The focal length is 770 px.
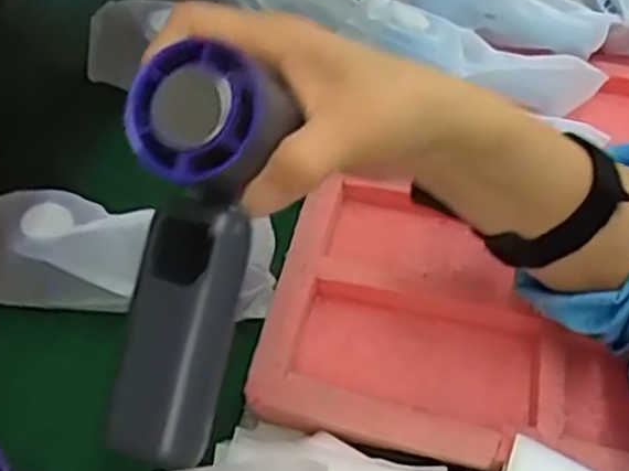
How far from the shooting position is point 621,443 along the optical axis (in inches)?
16.55

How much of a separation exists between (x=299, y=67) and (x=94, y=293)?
0.781 feet

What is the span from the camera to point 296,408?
0.423 meters

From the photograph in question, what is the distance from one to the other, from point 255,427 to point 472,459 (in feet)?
0.406

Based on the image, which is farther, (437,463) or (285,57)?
(437,463)

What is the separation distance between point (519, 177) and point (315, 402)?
166 mm

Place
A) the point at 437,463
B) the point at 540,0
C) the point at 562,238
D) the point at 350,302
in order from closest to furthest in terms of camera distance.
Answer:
the point at 562,238
the point at 437,463
the point at 350,302
the point at 540,0

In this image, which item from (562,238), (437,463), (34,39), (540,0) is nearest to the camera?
(562,238)

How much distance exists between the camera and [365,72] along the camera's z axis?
0.307 meters

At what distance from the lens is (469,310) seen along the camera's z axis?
466 mm

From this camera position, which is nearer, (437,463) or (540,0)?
(437,463)

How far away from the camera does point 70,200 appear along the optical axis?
49.1cm

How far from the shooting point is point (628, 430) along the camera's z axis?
423mm

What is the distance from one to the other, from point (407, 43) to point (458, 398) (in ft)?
0.810

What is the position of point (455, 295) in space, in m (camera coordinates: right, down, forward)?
(0.088, 0.037, 0.474)

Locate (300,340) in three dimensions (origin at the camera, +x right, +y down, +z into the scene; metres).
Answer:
(-0.007, 0.062, 0.459)

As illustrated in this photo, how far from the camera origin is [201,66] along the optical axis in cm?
28.0

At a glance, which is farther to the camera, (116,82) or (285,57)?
(116,82)

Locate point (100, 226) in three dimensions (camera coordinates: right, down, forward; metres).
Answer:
(-0.128, -0.005, 0.481)

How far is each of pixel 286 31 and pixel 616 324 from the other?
228 millimetres

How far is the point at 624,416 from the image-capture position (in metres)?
0.427

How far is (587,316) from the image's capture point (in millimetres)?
400

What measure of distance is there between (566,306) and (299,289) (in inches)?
6.27
